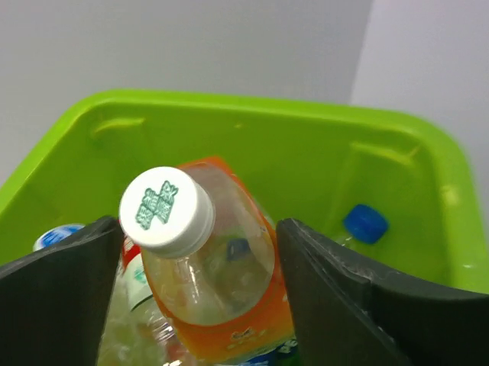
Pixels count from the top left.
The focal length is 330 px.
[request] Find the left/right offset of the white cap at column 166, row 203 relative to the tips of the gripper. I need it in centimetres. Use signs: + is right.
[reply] -1.0
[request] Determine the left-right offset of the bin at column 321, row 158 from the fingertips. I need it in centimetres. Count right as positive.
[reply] 9.7
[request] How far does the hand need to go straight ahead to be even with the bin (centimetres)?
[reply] 10.4
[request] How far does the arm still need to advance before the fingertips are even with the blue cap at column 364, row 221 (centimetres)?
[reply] 6.0
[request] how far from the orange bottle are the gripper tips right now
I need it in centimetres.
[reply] 3.6
